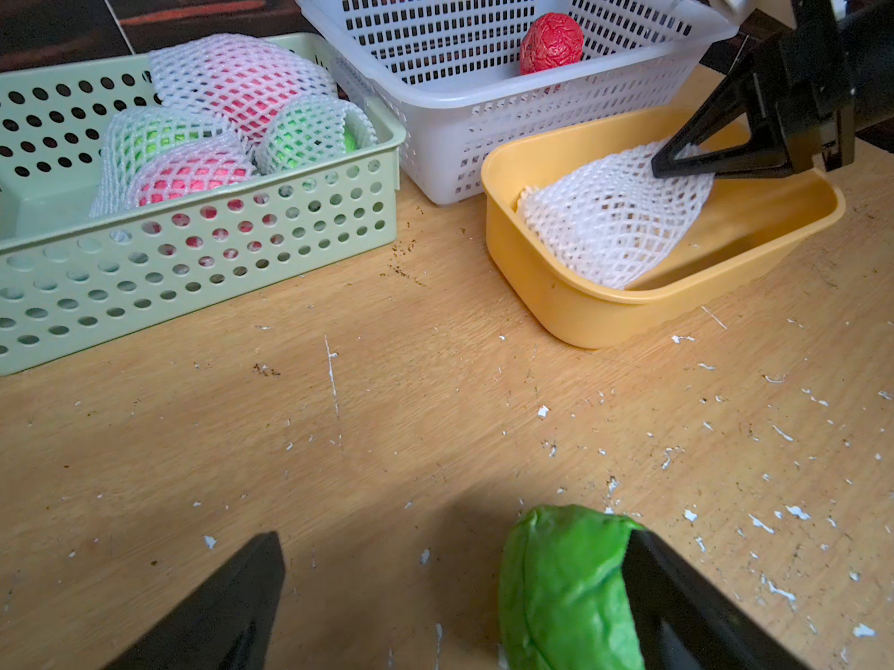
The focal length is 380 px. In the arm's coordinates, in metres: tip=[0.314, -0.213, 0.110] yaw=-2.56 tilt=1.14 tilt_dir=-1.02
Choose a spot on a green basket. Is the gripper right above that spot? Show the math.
Green basket: at (28, 282)
Spot straight below the gripper: (435, 601)
Error right in the image ≈ -0.213 m
Error up in the image ≈ 0.123 m
Image right, in the arm's axes = (cos(yaw), sin(yaw)) = (cos(-2.56), sin(-2.56)) = (-0.836, -0.549)
Image up, in the arm's axes = (-sin(yaw), cos(yaw)) = (0.549, -0.836)
Move = error right × image right + error up × image up = -0.213 × (-0.836, -0.549) + 0.123 × (0.549, -0.836) = (0.246, 0.014) m
New position = tip + move = (0.314, -0.213) + (0.246, 0.014) = (0.560, -0.199) m
Distance to move = √(0.246² + 0.014²) = 0.246 m
Lined up (within 0.02 m)? 0.246 ≥ 0.02, so no
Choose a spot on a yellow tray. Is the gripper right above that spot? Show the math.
Yellow tray: at (759, 215)
Spot straight below the gripper: (435, 601)
Error right in the image ≈ 0.267 m
Error up in the image ≈ 0.251 m
Image right, in the arm's axes = (cos(yaw), sin(yaw)) = (cos(-2.56), sin(-2.56)) = (-0.836, -0.549)
Image up, in the arm's axes = (-sin(yaw), cos(yaw)) = (0.549, -0.836)
Move = error right × image right + error up × image up = 0.267 × (-0.836, -0.549) + 0.251 × (0.549, -0.836) = (-0.085, -0.356) m
New position = tip + move = (0.314, -0.213) + (-0.085, -0.356) = (0.229, -0.569) m
Distance to move = √((-0.085)² + (-0.356)²) = 0.366 m
Lined up (within 0.02 m)? 0.366 ≥ 0.02, so no
